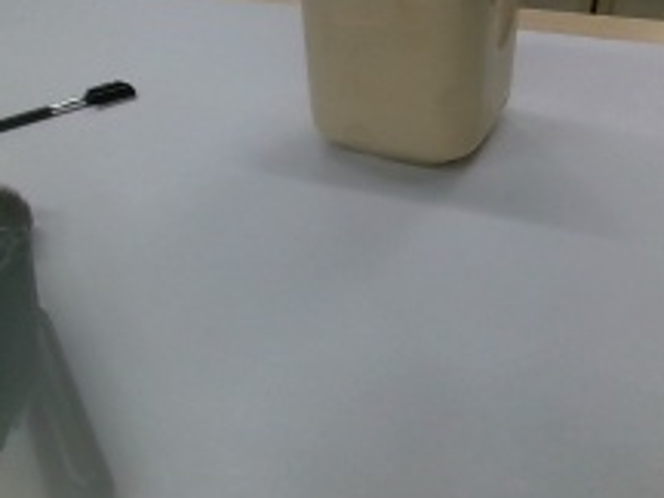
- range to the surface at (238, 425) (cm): 20
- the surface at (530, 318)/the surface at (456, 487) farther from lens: surface at (530, 318)
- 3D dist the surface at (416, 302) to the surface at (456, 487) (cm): 7
